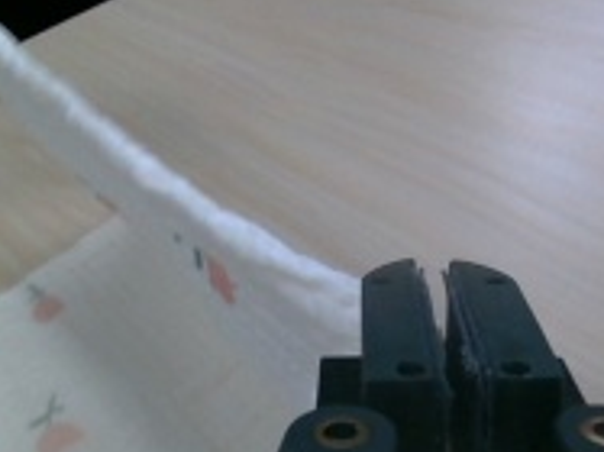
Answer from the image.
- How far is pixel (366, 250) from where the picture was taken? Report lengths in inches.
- 12.1 in
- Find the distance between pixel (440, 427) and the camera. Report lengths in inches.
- 2.9 in
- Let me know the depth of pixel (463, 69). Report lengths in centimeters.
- 40.8 cm
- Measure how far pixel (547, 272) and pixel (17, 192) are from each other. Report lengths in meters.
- 0.295 m
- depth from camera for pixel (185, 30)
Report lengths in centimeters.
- 53.7 cm
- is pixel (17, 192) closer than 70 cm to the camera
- Yes
